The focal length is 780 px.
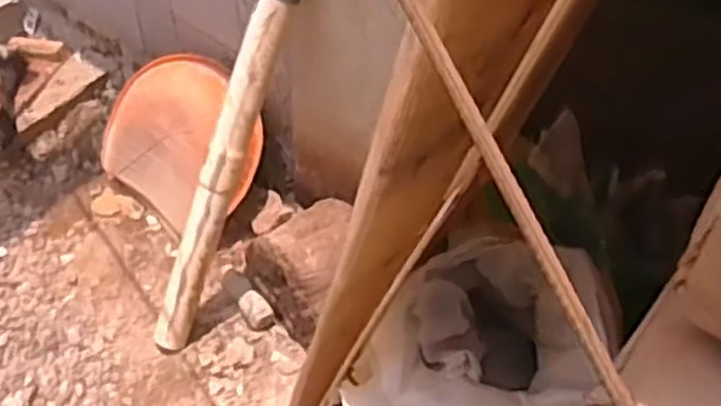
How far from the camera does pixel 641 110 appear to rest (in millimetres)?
1359

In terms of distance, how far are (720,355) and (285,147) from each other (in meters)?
1.477

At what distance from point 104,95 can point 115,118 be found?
0.397 m

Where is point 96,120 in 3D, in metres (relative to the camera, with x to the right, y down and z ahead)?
(-0.794, -0.248, 2.263)

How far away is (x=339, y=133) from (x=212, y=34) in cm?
45.2

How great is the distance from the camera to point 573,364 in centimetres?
97.5

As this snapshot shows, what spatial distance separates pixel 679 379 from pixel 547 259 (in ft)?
0.638

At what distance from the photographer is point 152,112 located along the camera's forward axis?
6.053 feet

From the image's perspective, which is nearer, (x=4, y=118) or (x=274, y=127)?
(x=274, y=127)

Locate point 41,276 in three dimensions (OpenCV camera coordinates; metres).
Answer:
(-0.810, 0.186, 1.878)

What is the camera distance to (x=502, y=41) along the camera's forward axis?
25.27 inches

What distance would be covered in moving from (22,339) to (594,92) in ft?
4.179

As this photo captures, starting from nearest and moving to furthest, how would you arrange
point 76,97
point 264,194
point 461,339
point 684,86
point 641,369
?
point 641,369, point 461,339, point 684,86, point 264,194, point 76,97

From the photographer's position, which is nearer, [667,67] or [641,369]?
[641,369]

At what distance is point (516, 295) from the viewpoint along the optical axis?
102.9 centimetres

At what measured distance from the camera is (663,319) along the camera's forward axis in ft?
1.842

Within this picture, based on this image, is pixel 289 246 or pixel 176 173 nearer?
pixel 289 246

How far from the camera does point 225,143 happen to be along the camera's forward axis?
1531mm

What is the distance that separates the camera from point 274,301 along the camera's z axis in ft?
5.777

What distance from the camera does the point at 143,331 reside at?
1780 mm

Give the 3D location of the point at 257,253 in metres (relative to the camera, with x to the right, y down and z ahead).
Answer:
(-0.234, 0.114, 1.718)

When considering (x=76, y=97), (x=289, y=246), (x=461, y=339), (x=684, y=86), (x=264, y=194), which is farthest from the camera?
(x=76, y=97)

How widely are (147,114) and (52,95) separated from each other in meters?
0.605
